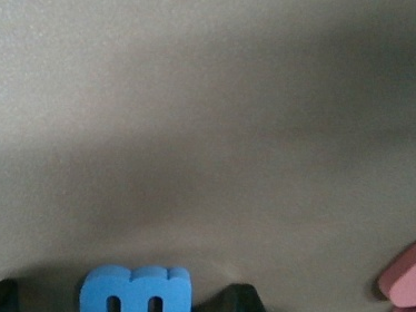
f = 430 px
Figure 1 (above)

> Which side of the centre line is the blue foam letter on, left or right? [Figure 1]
Left
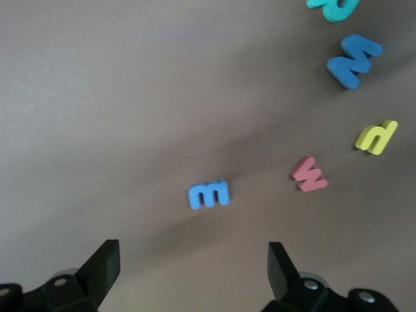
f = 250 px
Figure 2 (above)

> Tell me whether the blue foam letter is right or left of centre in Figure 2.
Right
